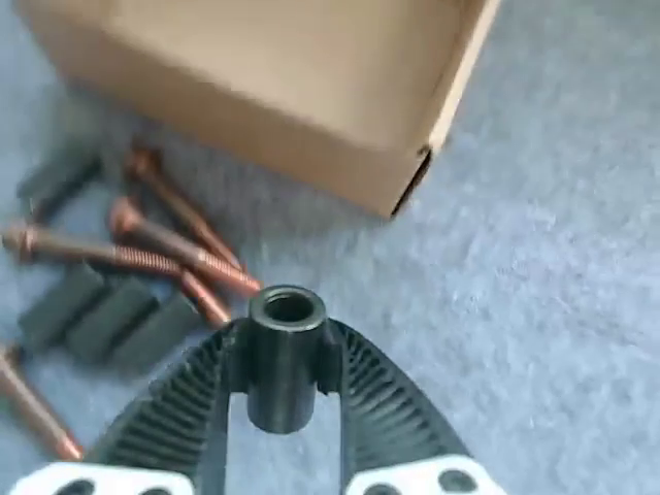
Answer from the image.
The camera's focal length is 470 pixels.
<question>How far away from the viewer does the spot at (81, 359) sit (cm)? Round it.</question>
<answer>Depth: 19 cm.</answer>
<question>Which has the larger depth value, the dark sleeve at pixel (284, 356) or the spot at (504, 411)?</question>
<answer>The spot at (504, 411) is the more distant one.</answer>
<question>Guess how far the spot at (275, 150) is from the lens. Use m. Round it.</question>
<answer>Close to 0.20 m.</answer>
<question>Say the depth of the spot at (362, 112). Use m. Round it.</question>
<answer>About 0.24 m.</answer>
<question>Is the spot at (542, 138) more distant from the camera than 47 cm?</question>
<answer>no</answer>
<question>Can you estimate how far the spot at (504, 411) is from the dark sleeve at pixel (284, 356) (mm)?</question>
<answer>The distance is about 132 mm.</answer>
